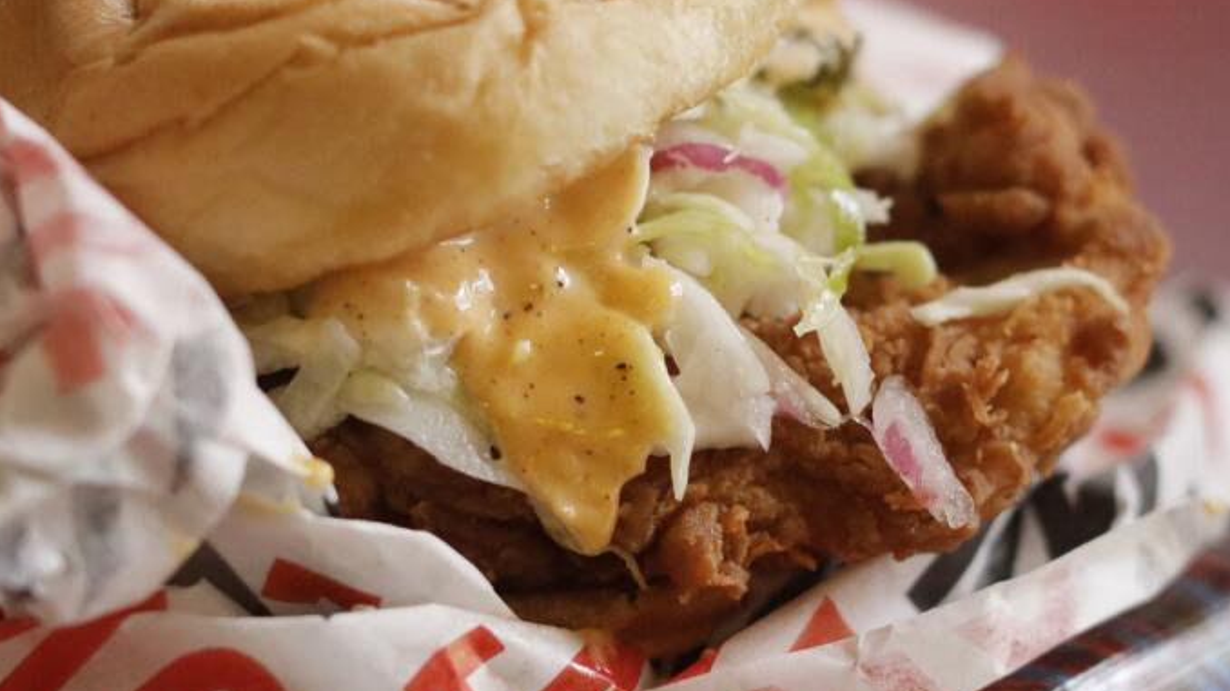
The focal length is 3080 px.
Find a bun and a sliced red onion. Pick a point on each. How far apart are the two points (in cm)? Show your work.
Bun: at (409, 35), depth ~ 31.8 cm
Sliced red onion: at (918, 456), depth ~ 34.2 cm
Offset across the image ~ 7.1 cm
Depth offset = 34.2 - 31.8 = 2.4 cm
Total distance = sqrt(offset across the image**2 + depth offset**2) = sqrt(7.1**2 + 2.4**2) = 7.5 cm
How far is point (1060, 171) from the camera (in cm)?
38.5
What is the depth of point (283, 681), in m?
0.32
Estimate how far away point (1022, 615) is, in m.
0.35
